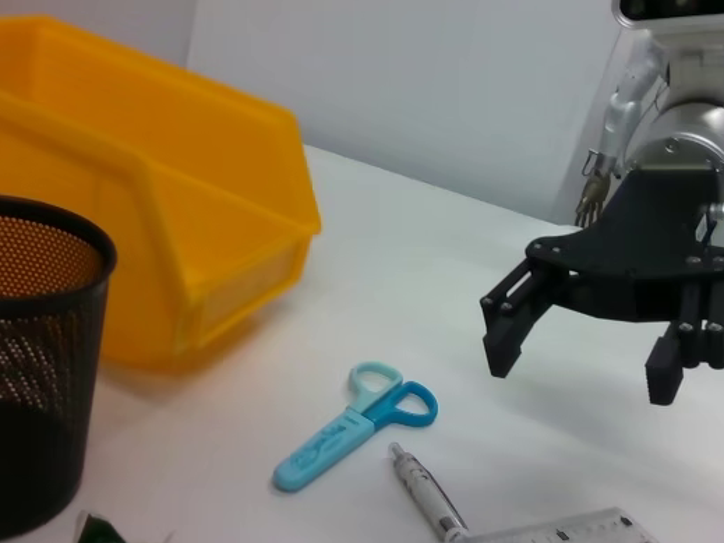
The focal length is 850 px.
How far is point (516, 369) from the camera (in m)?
0.545
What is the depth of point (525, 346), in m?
0.576
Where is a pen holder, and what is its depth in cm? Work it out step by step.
Location: (34, 264)
Edge pixels: (35, 203), (35, 526)
Apparent size = 526 - 203 = 323 px
True size ≈ 12.5 cm
Depth = focal length * true size / apparent size = 850 * 12.5 / 323 = 32.9 cm
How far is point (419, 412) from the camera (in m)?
0.467
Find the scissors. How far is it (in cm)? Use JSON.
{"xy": [371, 411], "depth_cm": 44.5}
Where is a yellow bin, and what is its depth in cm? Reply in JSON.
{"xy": [186, 166], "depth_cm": 52.2}
